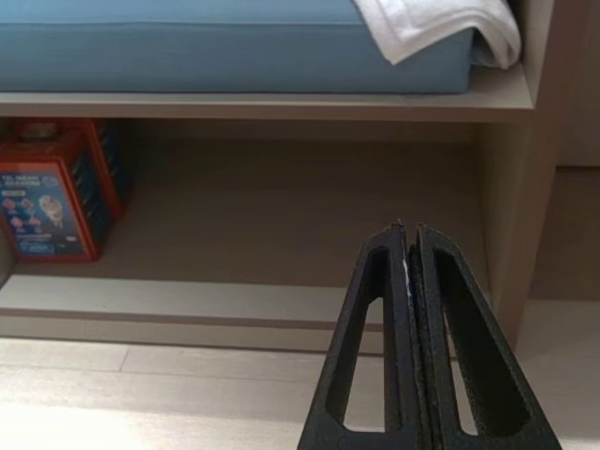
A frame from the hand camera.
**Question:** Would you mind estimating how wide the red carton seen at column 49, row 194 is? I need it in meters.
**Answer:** ~0.156 meters.

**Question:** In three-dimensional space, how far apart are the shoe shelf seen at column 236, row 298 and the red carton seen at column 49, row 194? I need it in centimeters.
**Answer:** ~32.3 centimeters.

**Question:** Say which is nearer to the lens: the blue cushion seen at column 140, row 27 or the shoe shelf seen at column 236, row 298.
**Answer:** The blue cushion.

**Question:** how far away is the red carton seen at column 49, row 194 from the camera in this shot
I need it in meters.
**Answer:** ~0.941 meters.

